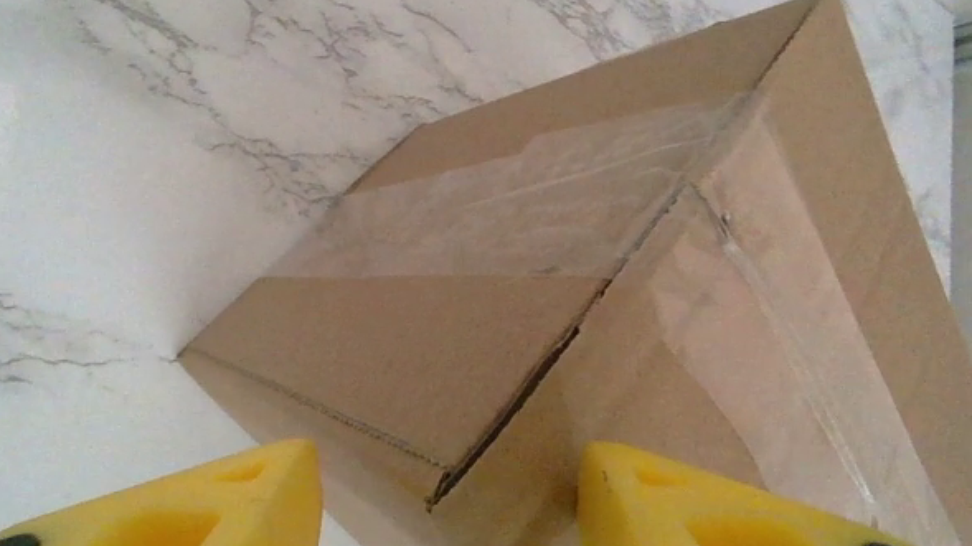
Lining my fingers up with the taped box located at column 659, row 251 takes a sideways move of 1.3 in right.
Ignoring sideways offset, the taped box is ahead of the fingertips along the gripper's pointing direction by 0.9 in.
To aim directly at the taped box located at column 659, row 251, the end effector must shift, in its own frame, up.
